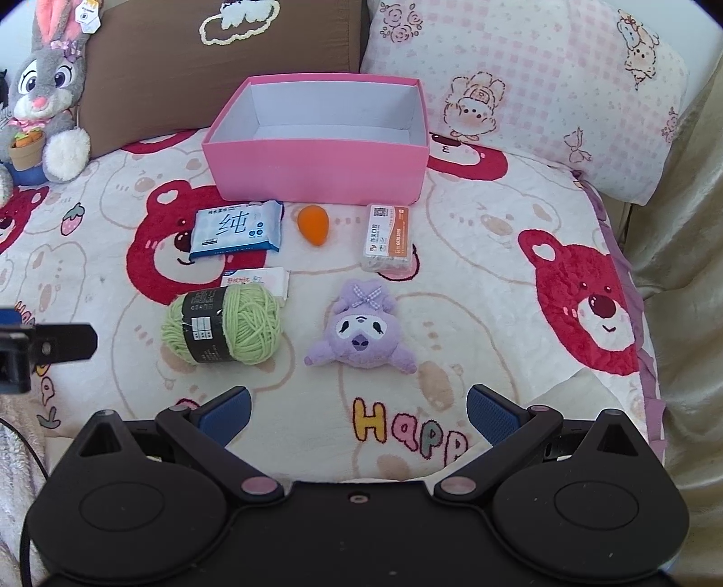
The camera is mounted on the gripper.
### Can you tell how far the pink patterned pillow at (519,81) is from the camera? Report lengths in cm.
around 41.7cm

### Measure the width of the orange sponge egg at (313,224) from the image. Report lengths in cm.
around 4.0cm

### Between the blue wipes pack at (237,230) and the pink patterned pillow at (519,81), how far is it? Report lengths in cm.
around 51.1cm

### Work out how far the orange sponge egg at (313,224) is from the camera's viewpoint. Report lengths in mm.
around 405mm

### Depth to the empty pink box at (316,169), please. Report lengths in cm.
around 39.3cm

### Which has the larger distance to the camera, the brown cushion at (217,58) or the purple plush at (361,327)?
the brown cushion

